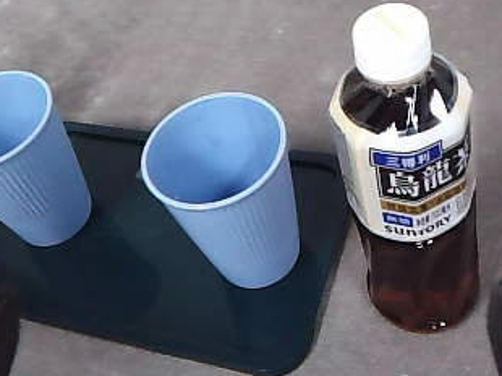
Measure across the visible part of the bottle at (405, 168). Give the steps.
Actual size ≈ 5.7 cm
Opposite edges: (343, 171), (472, 165)
Size in the image = √((472 − 343)² + (171 − 165)²) = 129 px
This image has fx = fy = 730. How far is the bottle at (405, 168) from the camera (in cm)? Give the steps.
Distance from the camera = focal length × actual size / size in the image = 730 × 5.7 / 129 = 32.3 cm
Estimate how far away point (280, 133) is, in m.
0.40
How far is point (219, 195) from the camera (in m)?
0.47
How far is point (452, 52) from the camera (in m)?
0.56
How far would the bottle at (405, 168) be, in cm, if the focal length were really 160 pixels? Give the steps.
Distance from the camera = focal length × actual size / size in the image = 160 × 5.7 / 129 = 7.1 cm
